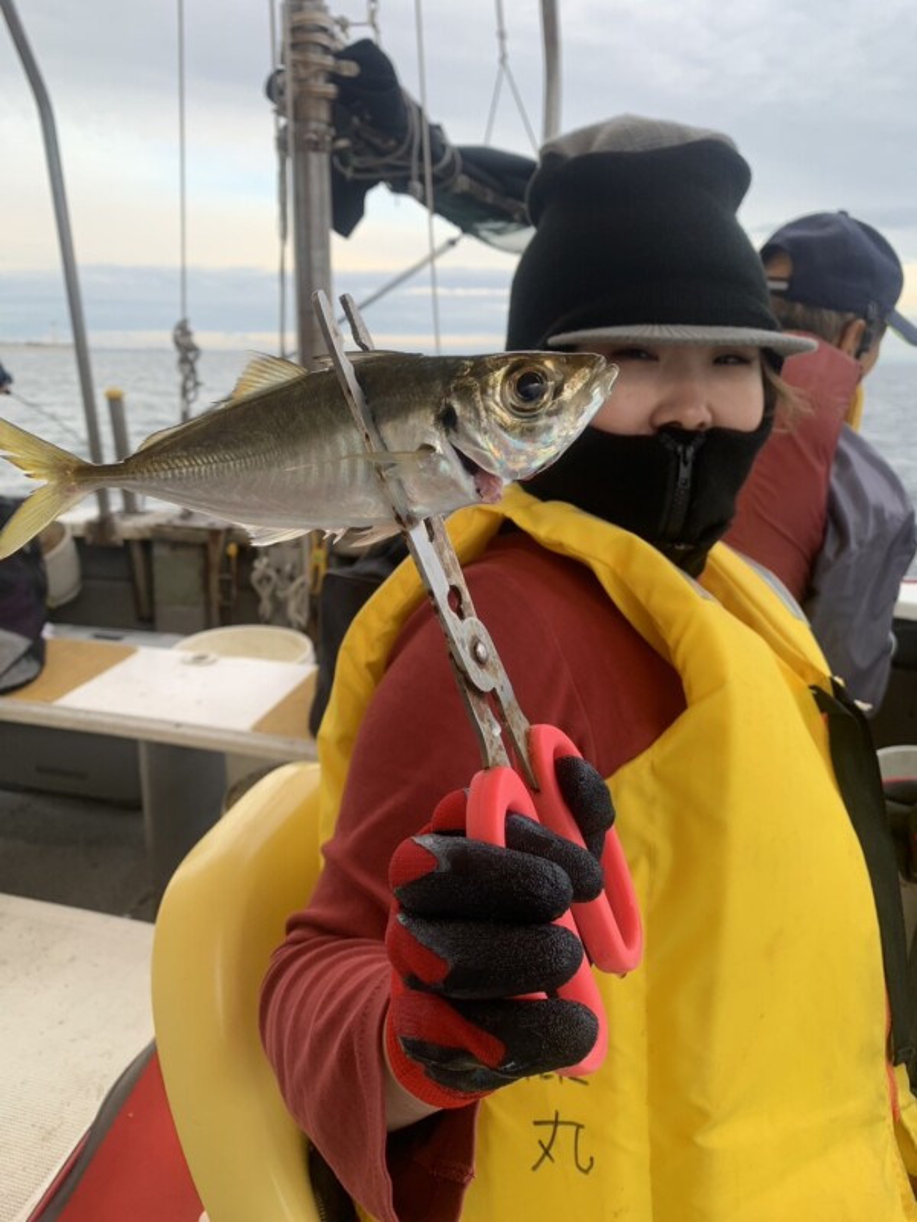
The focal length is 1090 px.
viewer distance to the black face mask: 73.7 centimeters.
the black beanie hat observed depth: 71.1 centimeters.
